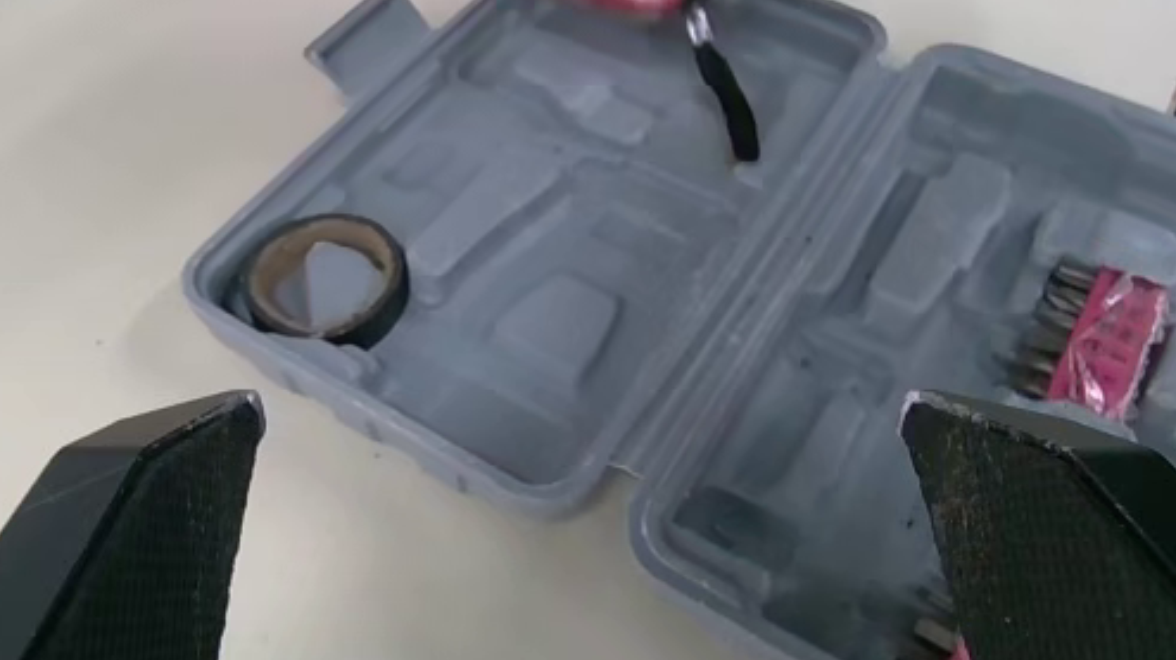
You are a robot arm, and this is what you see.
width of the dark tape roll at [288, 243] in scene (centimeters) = 4.5
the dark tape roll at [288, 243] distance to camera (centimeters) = 25.4
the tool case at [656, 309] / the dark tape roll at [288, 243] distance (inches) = 3.9
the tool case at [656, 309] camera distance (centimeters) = 24.5
